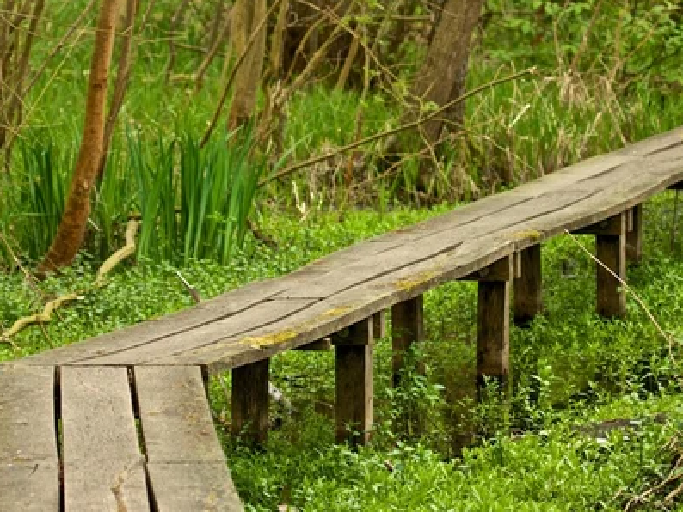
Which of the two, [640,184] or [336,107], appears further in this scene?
[336,107]

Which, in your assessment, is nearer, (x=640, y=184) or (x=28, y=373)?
(x=28, y=373)

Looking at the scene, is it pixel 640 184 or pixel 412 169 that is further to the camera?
pixel 412 169

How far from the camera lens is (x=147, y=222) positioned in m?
16.3

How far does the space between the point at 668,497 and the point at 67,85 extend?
1365 centimetres

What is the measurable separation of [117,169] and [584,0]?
11133 millimetres

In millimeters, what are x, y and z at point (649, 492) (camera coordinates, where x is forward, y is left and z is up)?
(10242, -915, -703)

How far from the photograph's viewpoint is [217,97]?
2357 centimetres

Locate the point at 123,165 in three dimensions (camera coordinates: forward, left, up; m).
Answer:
(17.51, 1.11, 0.46)

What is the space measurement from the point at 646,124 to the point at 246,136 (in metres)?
6.01

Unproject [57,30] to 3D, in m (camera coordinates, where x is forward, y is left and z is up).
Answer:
(27.78, 2.29, 1.83)

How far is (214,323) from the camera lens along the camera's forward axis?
11331mm

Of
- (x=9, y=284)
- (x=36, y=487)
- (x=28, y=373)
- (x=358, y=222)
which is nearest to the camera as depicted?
(x=36, y=487)

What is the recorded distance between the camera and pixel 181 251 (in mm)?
16719

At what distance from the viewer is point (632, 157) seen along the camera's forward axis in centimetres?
1857

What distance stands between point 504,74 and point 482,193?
403 centimetres

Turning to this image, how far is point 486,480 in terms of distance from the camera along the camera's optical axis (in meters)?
10.9

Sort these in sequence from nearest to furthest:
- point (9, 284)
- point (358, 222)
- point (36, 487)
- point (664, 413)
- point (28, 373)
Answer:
1. point (36, 487)
2. point (28, 373)
3. point (664, 413)
4. point (9, 284)
5. point (358, 222)

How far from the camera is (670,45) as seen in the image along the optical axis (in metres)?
24.8

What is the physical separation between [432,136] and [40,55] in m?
5.52

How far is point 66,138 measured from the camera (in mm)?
18401

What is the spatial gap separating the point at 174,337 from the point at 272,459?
58 centimetres

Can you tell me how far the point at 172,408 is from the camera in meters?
9.17
